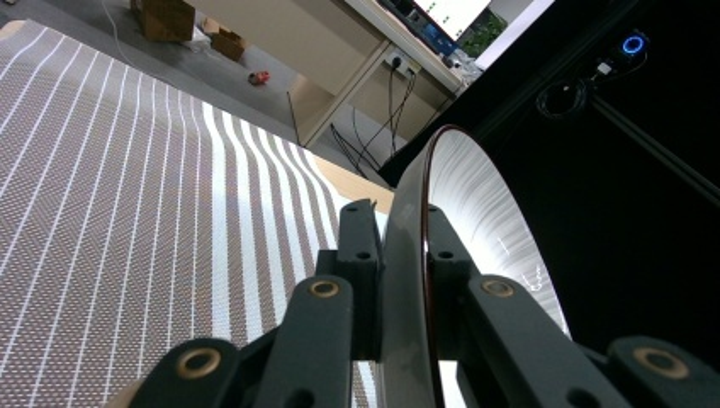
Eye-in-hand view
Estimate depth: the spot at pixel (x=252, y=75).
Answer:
about 6.6 ft
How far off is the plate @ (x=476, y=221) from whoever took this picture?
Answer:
about 0.6 ft
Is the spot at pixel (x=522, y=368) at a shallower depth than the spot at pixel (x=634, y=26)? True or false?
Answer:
true
